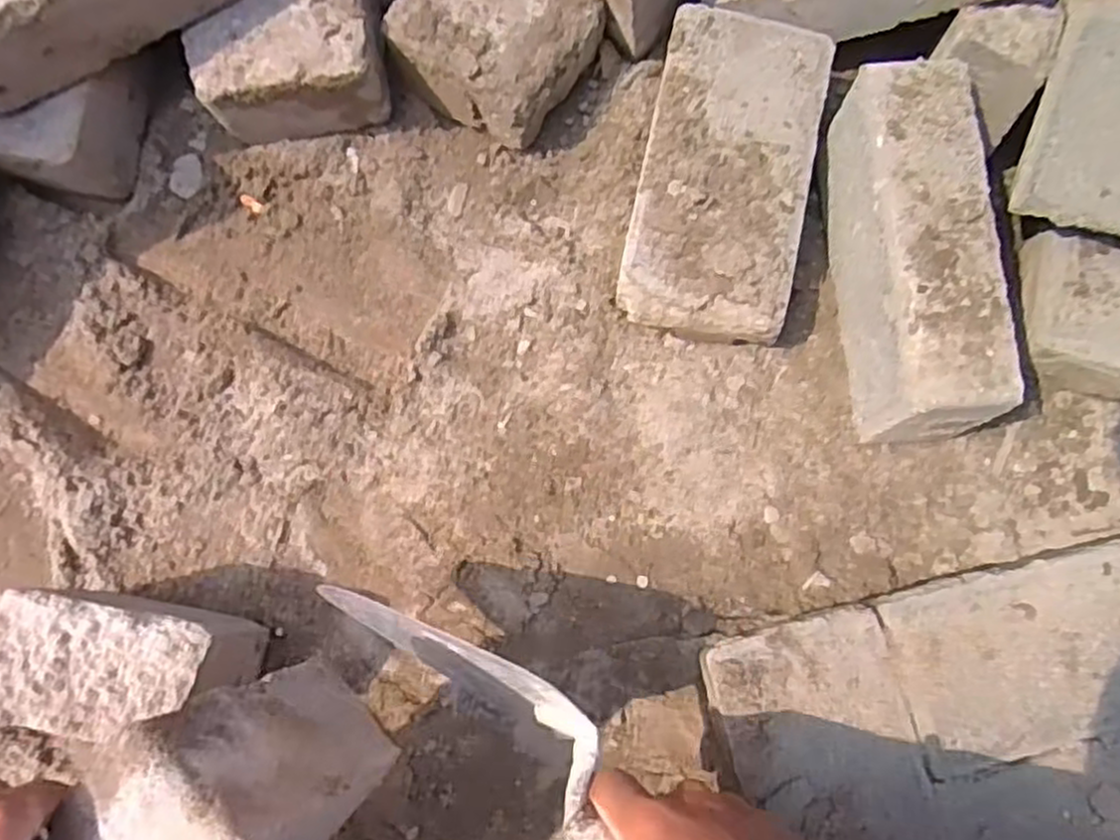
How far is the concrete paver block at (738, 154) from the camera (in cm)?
50.9
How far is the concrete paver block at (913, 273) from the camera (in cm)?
48.1
